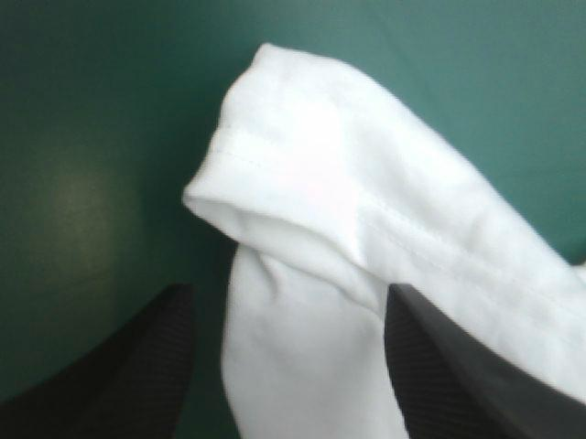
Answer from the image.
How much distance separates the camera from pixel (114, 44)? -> ~14 centimeters
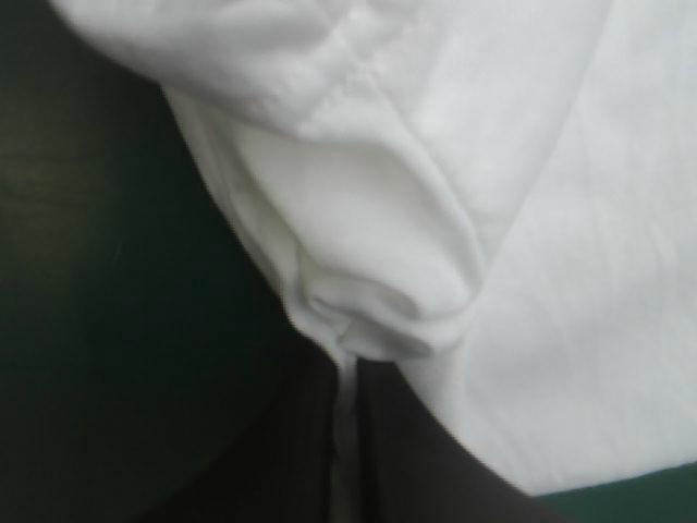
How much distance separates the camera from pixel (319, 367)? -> ~10 centimeters
